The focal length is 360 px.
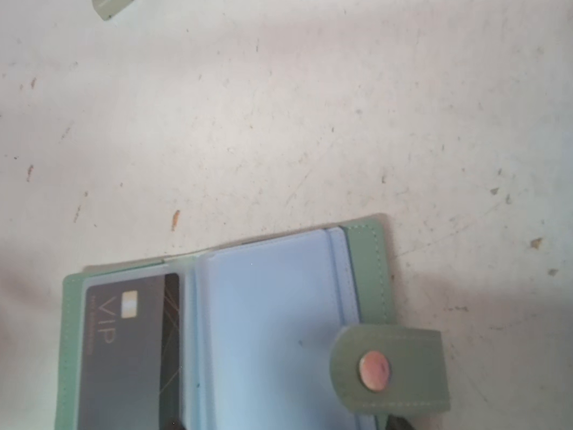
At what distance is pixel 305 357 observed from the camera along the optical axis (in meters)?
0.129

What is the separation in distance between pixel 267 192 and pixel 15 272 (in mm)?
162

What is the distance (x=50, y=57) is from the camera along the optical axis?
0.248 meters

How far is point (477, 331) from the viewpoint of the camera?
0.118 m

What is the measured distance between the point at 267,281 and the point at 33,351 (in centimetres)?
14.2

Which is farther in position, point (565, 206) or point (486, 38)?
point (486, 38)

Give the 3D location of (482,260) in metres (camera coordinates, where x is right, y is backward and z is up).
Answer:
(0.066, -0.123, -0.015)

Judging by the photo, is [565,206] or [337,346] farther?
[565,206]

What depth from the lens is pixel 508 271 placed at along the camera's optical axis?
119 mm

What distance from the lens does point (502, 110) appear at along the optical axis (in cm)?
13.2

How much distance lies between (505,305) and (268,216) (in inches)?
3.61

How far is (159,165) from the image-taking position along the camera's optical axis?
187 millimetres

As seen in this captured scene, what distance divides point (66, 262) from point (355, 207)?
0.158 m

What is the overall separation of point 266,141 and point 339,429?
11.2cm

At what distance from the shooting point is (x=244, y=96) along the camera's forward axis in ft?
0.581

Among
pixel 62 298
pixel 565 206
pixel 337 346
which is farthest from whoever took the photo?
pixel 62 298

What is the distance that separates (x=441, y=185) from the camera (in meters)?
0.134

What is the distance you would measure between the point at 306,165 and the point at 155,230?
80mm

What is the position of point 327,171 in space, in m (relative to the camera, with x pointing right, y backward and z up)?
(0.017, -0.152, 0.017)

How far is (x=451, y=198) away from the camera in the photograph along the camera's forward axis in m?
0.132

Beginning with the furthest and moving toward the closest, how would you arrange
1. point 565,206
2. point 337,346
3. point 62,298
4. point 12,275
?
point 12,275
point 62,298
point 565,206
point 337,346

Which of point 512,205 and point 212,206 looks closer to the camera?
point 512,205

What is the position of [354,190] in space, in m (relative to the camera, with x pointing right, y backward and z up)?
(0.027, -0.145, 0.009)
